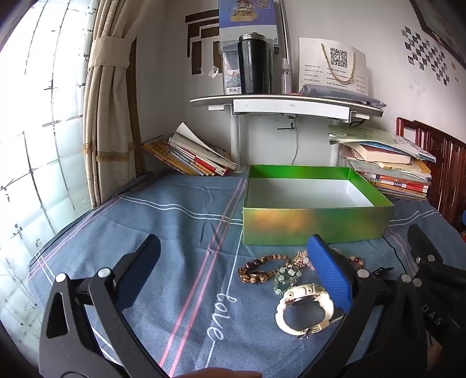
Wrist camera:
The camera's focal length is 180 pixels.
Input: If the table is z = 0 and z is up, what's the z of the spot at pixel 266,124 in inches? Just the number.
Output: 6.0
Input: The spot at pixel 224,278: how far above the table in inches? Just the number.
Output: 0.0
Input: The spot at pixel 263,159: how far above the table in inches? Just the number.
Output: 0.8
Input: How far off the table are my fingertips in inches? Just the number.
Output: 4.7
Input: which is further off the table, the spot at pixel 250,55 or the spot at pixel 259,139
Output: spot at pixel 250,55
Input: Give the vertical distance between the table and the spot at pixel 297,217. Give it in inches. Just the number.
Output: 2.3
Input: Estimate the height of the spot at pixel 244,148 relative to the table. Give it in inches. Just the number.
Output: 2.4
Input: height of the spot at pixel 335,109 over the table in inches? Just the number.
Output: 8.6
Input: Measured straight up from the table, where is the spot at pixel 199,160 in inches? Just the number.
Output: 2.2
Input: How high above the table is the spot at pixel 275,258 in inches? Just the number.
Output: 0.0
